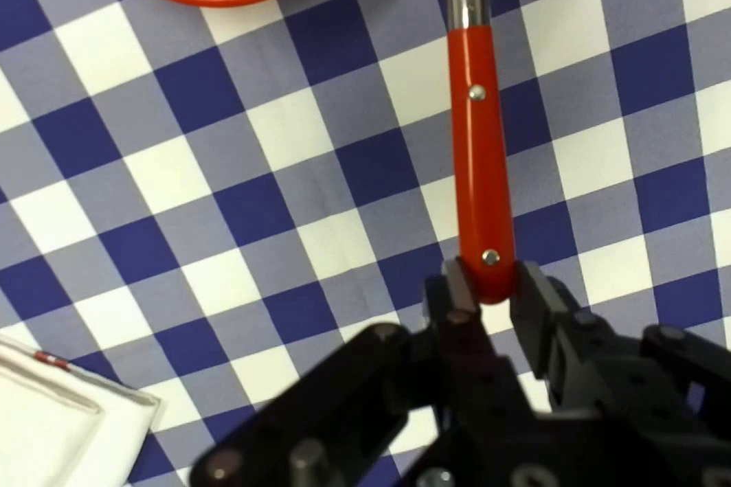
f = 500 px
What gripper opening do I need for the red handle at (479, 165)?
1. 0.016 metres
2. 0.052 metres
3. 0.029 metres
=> 1
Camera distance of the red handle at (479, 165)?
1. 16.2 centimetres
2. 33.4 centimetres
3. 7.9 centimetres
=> 1
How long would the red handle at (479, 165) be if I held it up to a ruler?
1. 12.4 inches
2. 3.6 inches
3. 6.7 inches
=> 2
